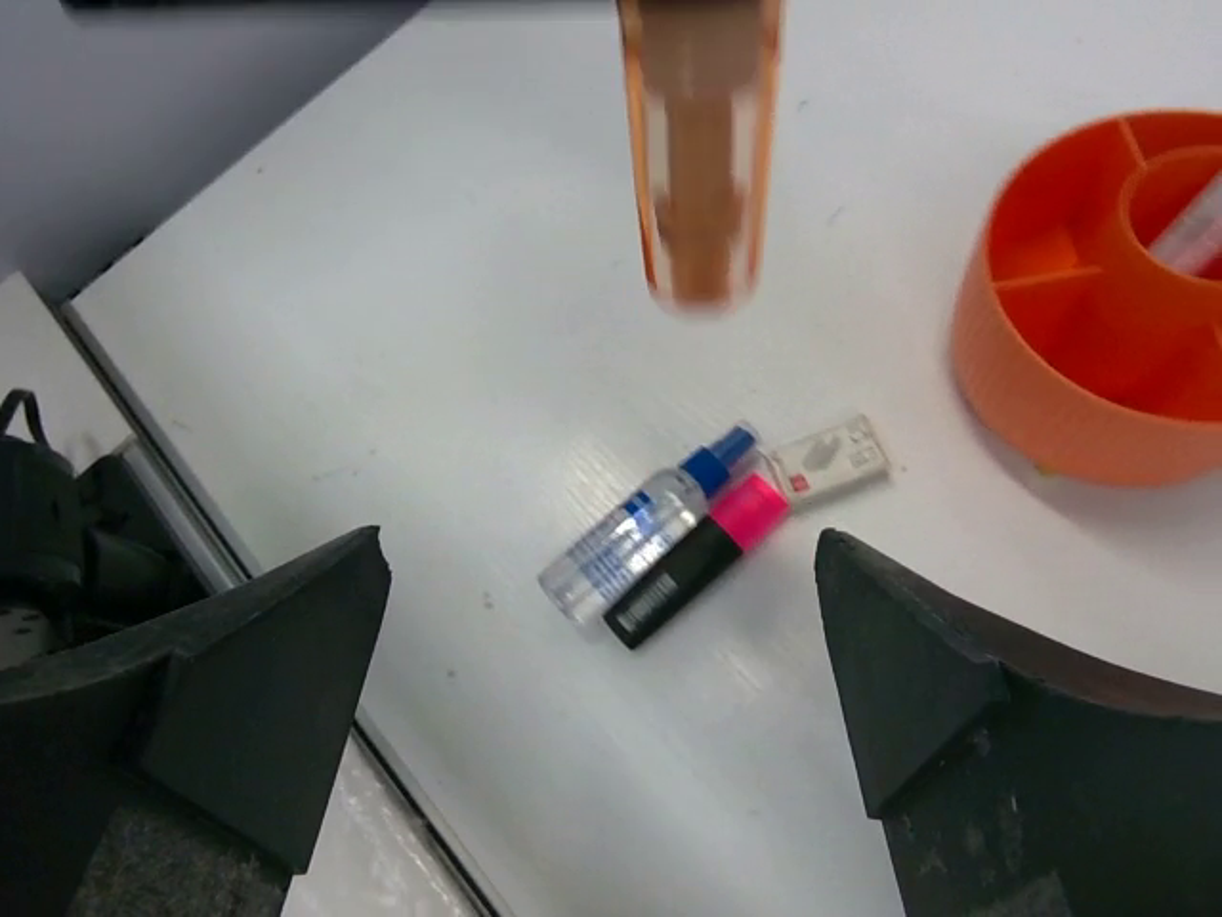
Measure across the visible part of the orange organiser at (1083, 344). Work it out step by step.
Actual size: about 15.2 cm
Edge pixels: (1086, 127), (1086, 478)
Size in pixels = 478 - 127 = 351 px
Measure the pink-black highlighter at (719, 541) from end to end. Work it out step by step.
Actual size: about 10.5 cm
Edge pixels: (620, 639), (774, 488)
Size in pixels = sqrt((774 - 620)^2 + (639 - 488)^2) = 216 px
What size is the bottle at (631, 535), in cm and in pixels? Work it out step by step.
Actual size: about 12.8 cm
Edge pixels: (558, 606), (745, 427)
Size in pixels = sqrt((745 - 558)^2 + (606 - 427)^2) = 259 px
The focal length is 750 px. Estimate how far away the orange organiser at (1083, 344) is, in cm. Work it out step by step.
Depth = focal length * actual size / size in pixels = 750 * 15.2 / 351 = 32.5 cm
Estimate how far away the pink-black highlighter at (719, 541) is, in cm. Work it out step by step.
Depth = focal length * actual size / size in pixels = 750 * 10.5 / 216 = 36.5 cm
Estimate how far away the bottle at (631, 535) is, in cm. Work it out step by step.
Depth = focal length * actual size / size in pixels = 750 * 12.8 / 259 = 37.1 cm
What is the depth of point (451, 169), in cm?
50.6
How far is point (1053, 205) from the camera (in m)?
0.332
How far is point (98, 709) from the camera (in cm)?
7.0
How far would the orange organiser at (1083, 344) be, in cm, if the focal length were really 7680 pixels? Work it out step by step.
Depth = focal length * actual size / size in pixels = 7680 * 15.2 / 351 = 332.6 cm
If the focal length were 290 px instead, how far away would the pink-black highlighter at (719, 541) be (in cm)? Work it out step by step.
Depth = focal length * actual size / size in pixels = 290 * 10.5 / 216 = 14.1 cm
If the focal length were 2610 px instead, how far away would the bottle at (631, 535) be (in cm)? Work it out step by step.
Depth = focal length * actual size / size in pixels = 2610 * 12.8 / 259 = 129.0 cm
